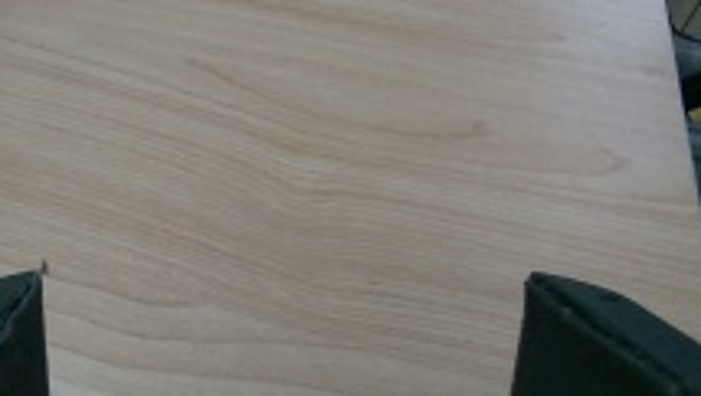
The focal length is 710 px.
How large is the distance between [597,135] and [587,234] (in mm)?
45

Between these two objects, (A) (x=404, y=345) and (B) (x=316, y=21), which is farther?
(B) (x=316, y=21)

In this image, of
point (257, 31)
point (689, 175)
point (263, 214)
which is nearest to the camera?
point (263, 214)

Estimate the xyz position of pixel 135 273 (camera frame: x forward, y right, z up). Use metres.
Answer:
(0.175, -0.055, -0.019)

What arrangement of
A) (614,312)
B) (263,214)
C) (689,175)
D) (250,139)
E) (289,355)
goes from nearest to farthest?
1. (614,312)
2. (289,355)
3. (263,214)
4. (250,139)
5. (689,175)

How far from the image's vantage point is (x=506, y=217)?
0.693 feet

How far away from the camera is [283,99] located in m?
0.233

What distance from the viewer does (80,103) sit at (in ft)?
0.711

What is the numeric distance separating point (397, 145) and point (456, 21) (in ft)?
0.249

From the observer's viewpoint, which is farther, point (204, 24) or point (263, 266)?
point (204, 24)

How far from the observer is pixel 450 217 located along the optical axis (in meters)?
0.208

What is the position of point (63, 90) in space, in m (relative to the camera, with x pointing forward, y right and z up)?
(0.220, -0.091, 0.035)

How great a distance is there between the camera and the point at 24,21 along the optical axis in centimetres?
24.2

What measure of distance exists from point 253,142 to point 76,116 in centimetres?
5.5

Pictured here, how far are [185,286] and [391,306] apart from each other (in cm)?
5.2

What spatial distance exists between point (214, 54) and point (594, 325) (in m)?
0.186

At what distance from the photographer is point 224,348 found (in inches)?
6.47

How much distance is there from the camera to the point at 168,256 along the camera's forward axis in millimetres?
181

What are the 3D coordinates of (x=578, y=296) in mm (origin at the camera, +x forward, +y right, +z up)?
(93, 27, -12)

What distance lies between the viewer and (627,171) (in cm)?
23.4

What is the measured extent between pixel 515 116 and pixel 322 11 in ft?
0.264

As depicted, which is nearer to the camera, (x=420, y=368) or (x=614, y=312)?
(x=614, y=312)

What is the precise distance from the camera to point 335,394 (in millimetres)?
162
